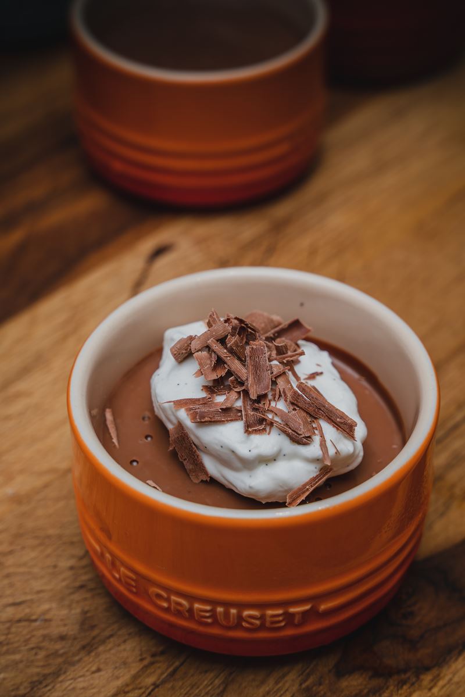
how far away is the ramekin rim at x=256, y=514 from the camera in this shot
(in centimeters) Digits only. -> 29.2
Let me know the depth of the orange ramekin at x=265, y=546. (in centimeters) Digits only. -> 29.5
What distance is the chocolate mousse at x=250, y=415 from the camera at? (in centimeters) Digits only. -> 31.3
